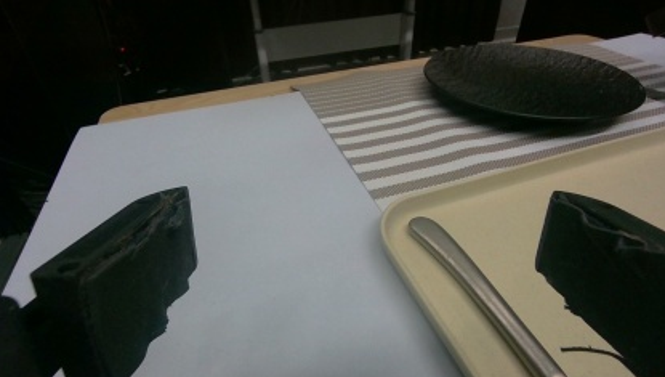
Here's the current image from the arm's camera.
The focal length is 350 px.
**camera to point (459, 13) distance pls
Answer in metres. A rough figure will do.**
2.29

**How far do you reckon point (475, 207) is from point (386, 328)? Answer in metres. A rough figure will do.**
0.11

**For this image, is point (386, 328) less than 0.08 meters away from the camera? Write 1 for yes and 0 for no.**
0

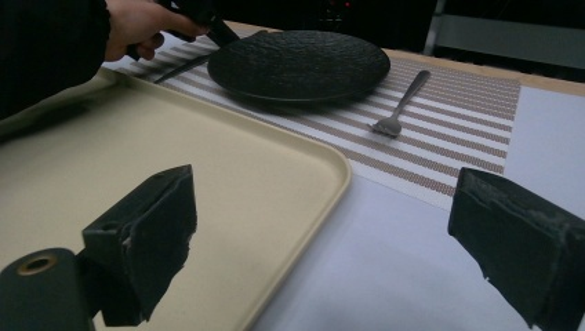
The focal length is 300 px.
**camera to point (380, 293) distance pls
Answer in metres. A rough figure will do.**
0.16

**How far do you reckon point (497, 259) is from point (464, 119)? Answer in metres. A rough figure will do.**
0.25

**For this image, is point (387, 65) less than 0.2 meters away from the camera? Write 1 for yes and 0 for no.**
0

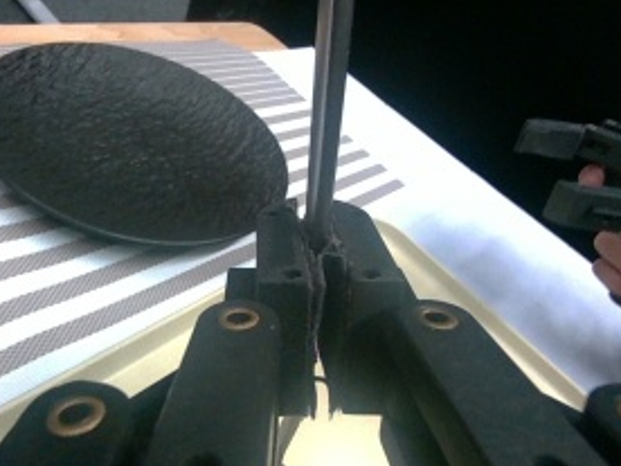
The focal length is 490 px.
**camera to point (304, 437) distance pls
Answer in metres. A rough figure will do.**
0.24

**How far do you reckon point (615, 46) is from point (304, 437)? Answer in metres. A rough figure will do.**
0.95

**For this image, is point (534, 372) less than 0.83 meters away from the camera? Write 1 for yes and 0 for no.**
1

